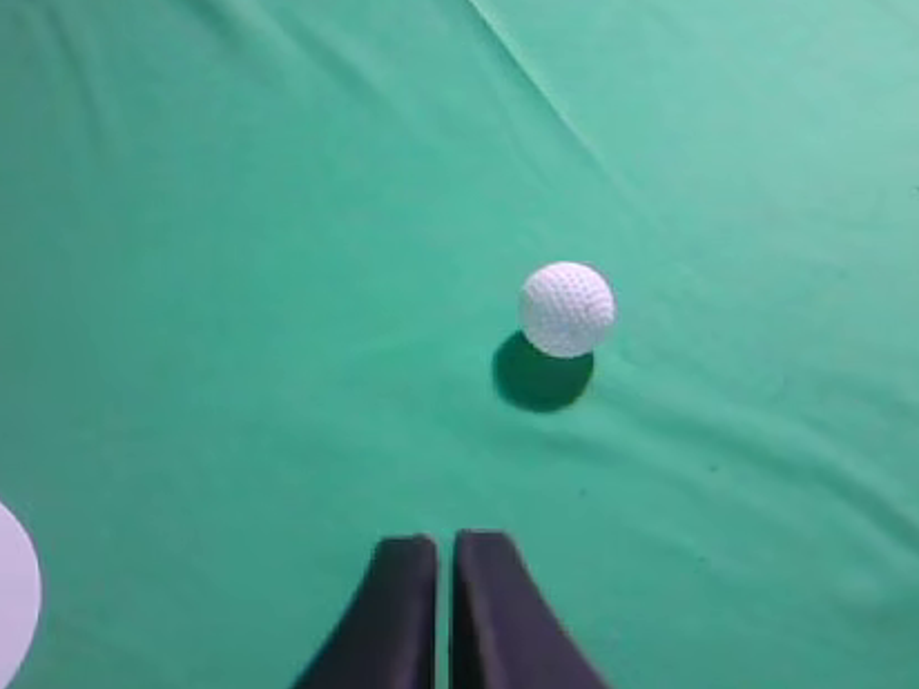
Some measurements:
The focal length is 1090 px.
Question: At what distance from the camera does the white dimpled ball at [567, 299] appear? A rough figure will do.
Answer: Depth: 0.44 metres.

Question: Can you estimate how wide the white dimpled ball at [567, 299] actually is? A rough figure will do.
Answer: Probably around 0.04 metres.

